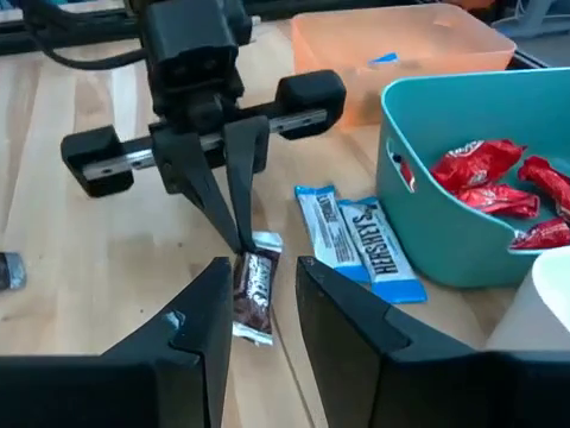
how much do we shift the wrist sideways to center the fingers on the red candy bar at pixel x=474, y=165 17.6 cm to the right.
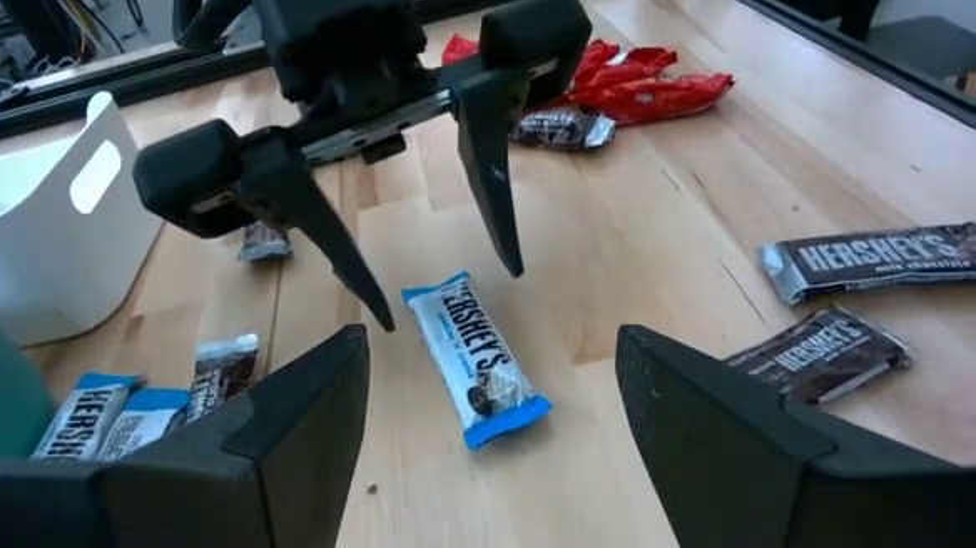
how much do we shift the wrist sideways to center the fingers on the white basket at pixel x=30, y=214 20.4 cm to the left.
